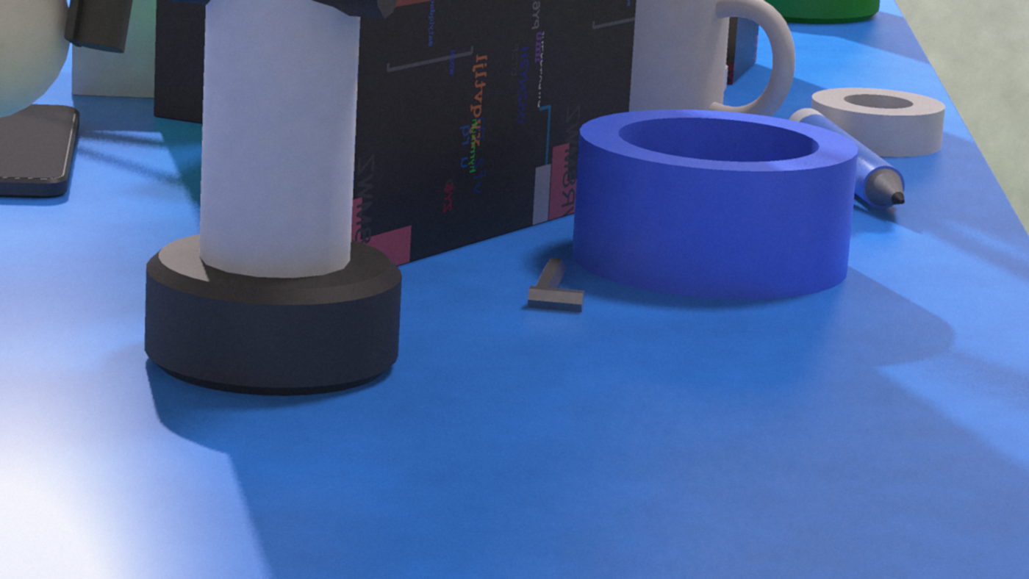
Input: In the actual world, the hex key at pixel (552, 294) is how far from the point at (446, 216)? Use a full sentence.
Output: The direct distance between the hex key at pixel (552, 294) and the point at (446, 216) works out to 82 mm.
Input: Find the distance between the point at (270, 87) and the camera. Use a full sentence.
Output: The point at (270, 87) lies at roughly 903 mm from the camera.
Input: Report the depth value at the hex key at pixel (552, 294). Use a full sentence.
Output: The picture puts the hex key at pixel (552, 294) at a depth of 1029 mm.
